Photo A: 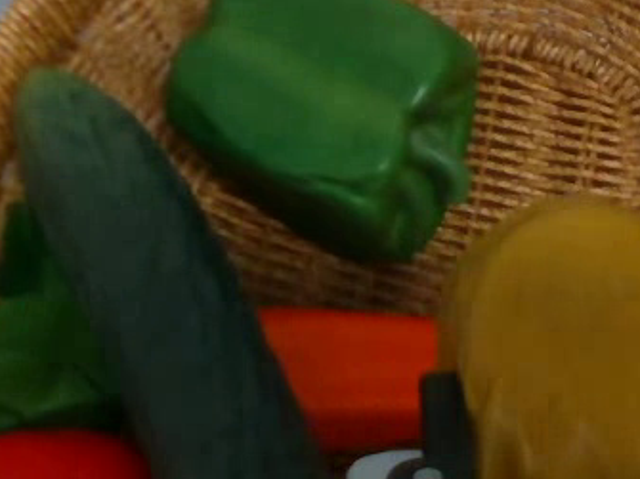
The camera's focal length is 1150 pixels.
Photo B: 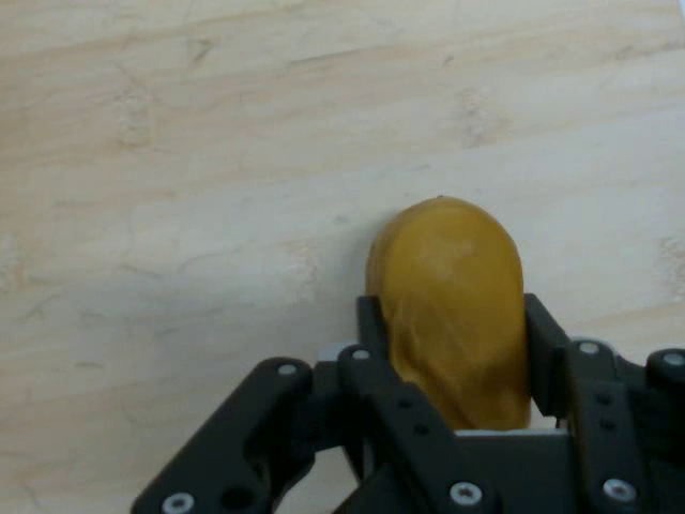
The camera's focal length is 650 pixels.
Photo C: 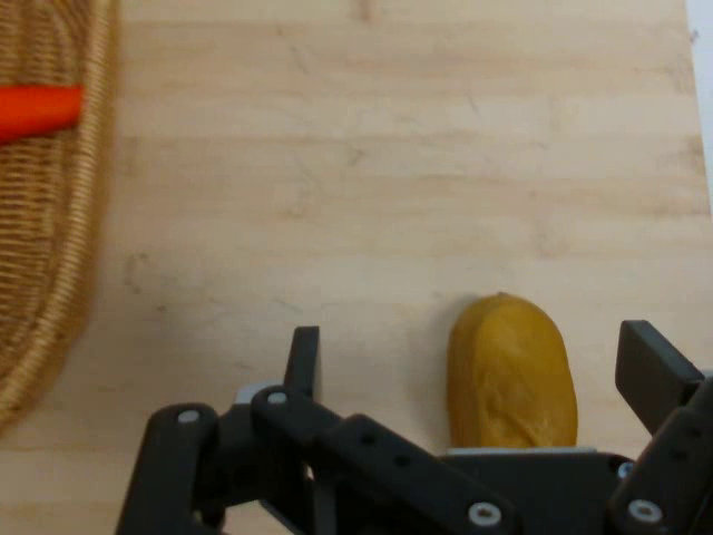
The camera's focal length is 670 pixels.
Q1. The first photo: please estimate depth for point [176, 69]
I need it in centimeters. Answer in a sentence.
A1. The image puts point [176, 69] at a depth of 32.8cm.

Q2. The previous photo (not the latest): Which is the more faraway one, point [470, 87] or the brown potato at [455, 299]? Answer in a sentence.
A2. Between point [470, 87] and the brown potato at [455, 299], the greater distance from the camera belongs to point [470, 87].

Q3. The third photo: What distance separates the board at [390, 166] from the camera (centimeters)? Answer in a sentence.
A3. The distance from the camera to the board at [390, 166] is 37.0cm.

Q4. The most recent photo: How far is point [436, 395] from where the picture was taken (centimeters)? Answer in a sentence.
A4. The estimated depth of point [436, 395] from the camera is 33.7cm.

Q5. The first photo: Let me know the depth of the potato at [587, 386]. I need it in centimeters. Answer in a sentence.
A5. The potato at [587, 386] has a depth from the camera of 17.3cm.

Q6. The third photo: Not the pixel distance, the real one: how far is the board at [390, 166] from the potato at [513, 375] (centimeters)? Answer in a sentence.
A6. The actual distance between the board at [390, 166] and the potato at [513, 375] is close to 14.1cm.

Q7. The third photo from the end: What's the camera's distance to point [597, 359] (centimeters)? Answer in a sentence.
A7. Point [597, 359] sits 17.5cm from the camera.

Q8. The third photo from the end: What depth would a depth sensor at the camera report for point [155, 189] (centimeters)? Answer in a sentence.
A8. Relative to the camera, point [155, 189] sits at a depth of 27.0cm.

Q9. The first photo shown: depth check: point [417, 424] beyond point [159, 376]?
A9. Yes.

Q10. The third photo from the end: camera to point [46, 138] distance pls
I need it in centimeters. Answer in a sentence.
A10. Point [46, 138] lies at roughly 28.3cm from the camera.

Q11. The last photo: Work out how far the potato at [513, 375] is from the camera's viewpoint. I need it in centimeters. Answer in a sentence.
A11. From where the picture was taken, the potato at [513, 375] is about 28.3cm away.

